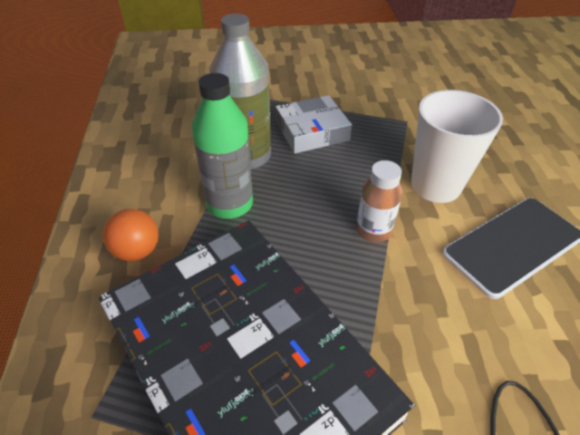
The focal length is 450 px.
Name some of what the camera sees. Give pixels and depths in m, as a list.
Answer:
- box [313,123]: 0.630 m
- bottle [246,83]: 0.514 m
- cup [448,150]: 0.499 m

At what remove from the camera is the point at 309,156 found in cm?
62.6

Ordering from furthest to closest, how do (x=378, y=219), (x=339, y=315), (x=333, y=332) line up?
(x=378, y=219), (x=339, y=315), (x=333, y=332)

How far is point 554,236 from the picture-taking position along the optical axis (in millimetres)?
523

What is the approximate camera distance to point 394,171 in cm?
46.7

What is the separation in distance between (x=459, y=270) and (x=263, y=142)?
0.936ft

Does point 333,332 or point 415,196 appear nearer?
point 333,332

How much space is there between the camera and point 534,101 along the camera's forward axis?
72.7 centimetres

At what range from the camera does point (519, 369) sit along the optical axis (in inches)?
16.63

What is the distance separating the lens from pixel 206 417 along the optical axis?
356 millimetres

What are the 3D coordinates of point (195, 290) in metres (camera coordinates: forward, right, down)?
(0.435, -0.091, 0.070)

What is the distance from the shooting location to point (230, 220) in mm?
544

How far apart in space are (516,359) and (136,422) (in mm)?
350

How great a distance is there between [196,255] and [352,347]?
0.595ft

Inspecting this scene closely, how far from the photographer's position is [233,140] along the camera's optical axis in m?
0.466

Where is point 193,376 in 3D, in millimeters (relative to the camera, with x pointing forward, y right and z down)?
(378, -81, 133)

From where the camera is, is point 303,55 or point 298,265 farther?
point 303,55

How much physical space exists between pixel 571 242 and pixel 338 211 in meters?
0.267
